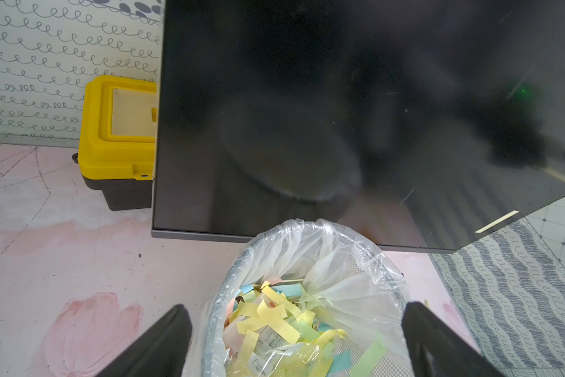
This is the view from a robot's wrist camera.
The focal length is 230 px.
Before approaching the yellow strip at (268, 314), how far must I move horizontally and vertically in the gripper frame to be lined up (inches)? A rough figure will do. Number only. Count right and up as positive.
[-2, -9]
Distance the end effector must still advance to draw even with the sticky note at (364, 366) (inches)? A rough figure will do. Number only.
4
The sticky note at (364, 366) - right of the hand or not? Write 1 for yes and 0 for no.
1
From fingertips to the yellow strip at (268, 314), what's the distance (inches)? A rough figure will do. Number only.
11
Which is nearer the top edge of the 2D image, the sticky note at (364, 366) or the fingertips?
the fingertips
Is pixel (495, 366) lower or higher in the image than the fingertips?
lower
